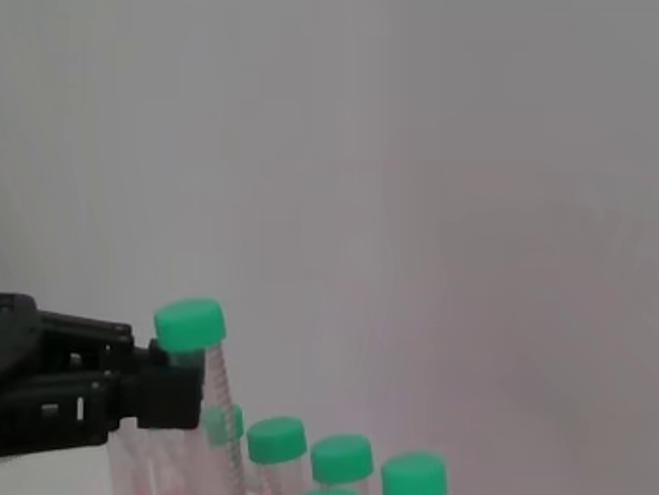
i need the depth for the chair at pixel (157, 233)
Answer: Not in this picture.
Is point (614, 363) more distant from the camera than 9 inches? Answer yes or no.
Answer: Yes.
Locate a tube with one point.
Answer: (222, 478)
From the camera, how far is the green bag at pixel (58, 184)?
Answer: Not in the image.
